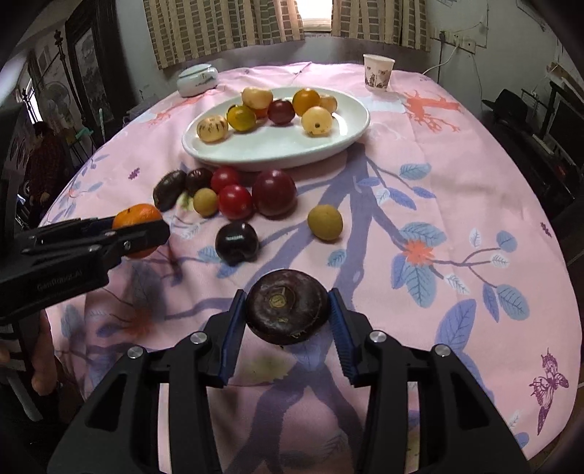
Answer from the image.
[request] distance camera the dark purple-brown round fruit at x=287, y=306
Round it.
[reply] 10 cm
[request] Please report the distance between the lens and point x=116, y=273. Round it.
[reply] 17 cm
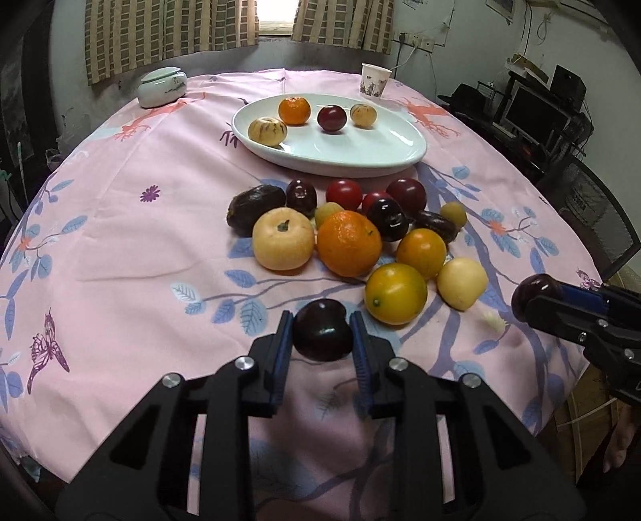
[request] distance camera the dark plum at x=322, y=336
Round it.
[reply] 11 cm
[request] Please report the distance between the lens and point x=214, y=282. Round it.
[reply] 16 cm
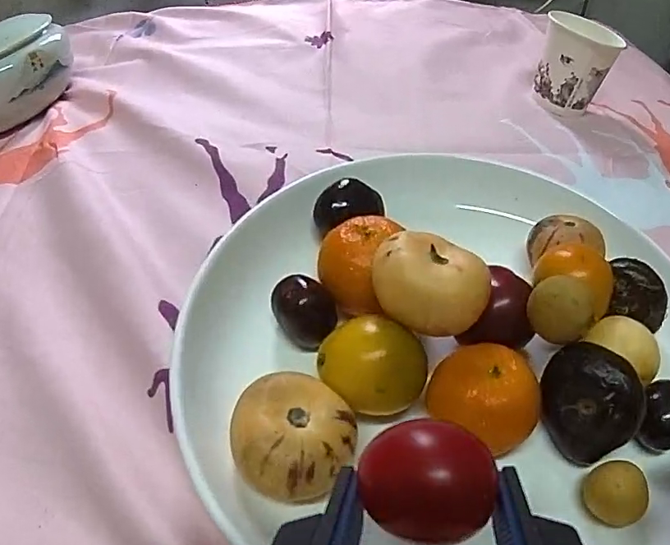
[request] distance camera the red tomato at x=426, y=481
Round it.
[reply] 10 cm
[request] Please report the distance between the lens and the paper cup at x=578, y=64. Round it.
[reply] 36 cm
